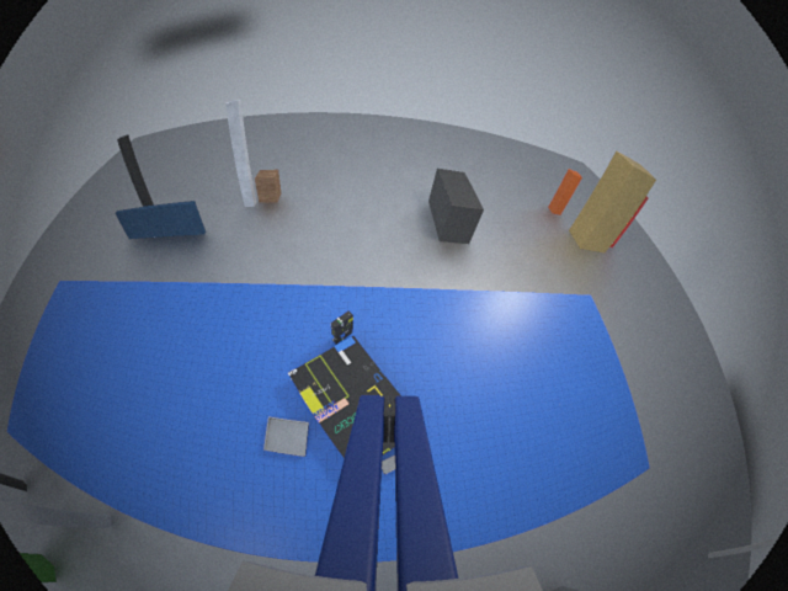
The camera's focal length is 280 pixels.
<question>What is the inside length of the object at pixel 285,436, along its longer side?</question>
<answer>Approx. 0.06 m.</answer>
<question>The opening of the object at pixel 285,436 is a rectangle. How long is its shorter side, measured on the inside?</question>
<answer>Approx. 0.05 m.</answer>
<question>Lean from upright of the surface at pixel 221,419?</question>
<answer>Approx. 90°.</answer>
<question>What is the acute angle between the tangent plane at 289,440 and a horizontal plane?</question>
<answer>Approx. 0°.</answer>
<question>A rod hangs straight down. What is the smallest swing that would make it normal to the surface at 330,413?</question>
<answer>Approx. 0°.</answer>
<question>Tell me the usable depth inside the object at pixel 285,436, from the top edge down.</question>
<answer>Approx. 0.01 m.</answer>
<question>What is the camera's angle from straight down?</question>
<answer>Approx. 38°.</answer>
